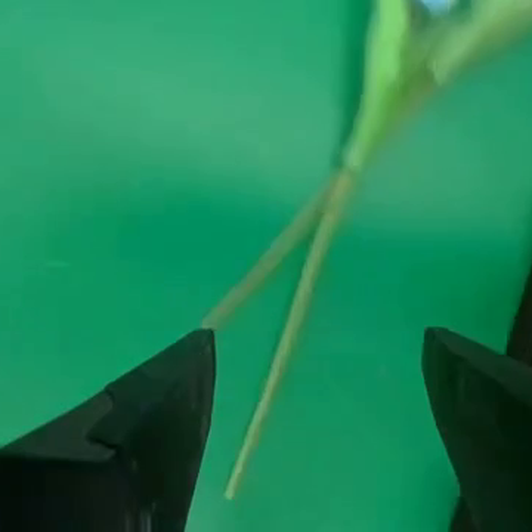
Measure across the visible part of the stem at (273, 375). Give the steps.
Real span ≈ 21.2 cm
Edge pixels: (229, 498), (347, 170)
Span in pixels = √((347 - 229)² + (498 - 170)²) = 349 px
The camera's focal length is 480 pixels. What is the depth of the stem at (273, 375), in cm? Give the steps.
Depth = focal length × real span / span in pixels = 480 × 21.2 / 349 = 29.2 cm
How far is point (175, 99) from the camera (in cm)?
25.3
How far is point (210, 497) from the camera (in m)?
0.292
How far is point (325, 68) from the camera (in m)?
0.265
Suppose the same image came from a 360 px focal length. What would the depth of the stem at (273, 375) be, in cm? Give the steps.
Depth = focal length × real span / span in pixels = 360 × 21.2 / 349 = 21.9 cm
